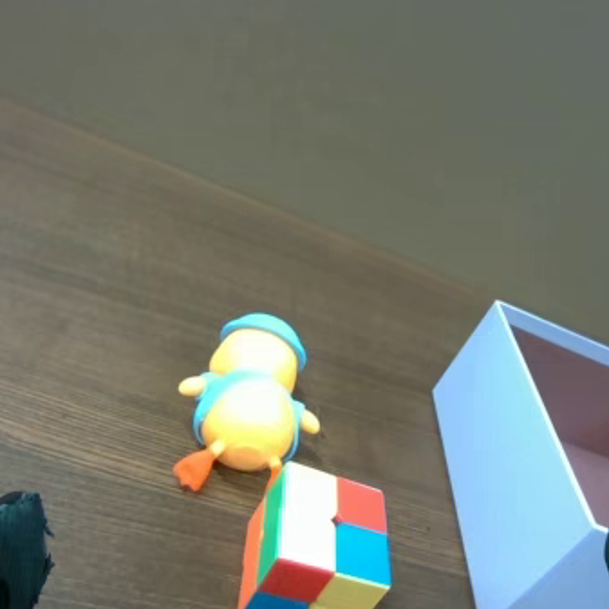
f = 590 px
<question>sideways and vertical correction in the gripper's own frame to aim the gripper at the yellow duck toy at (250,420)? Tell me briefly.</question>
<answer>It's 0.040 m to the left and 0.103 m down.</answer>
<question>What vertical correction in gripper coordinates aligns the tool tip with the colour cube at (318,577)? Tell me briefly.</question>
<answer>Go 0.120 m down.</answer>
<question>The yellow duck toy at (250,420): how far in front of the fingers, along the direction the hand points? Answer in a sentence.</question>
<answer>The yellow duck toy at (250,420) lies ahead of the gripper tips, along the gripper axis, by 0.168 m.</answer>
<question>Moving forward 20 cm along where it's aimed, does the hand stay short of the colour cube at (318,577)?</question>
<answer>No</answer>
